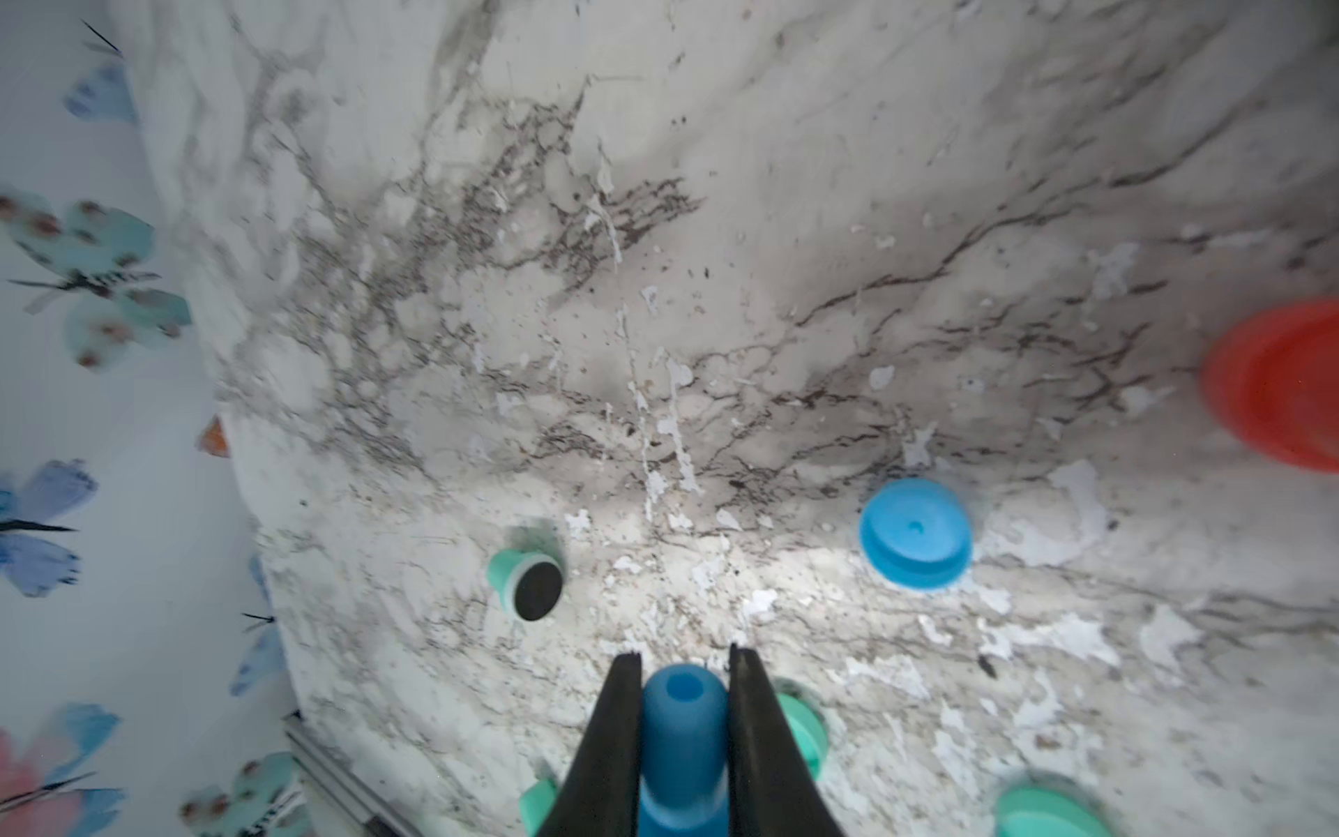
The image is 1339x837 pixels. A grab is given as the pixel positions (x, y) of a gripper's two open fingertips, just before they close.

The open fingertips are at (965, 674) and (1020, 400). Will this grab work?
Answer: No

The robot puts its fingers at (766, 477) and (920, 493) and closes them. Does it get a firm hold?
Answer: No

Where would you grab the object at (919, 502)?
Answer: [[826, 497], [1021, 566]]

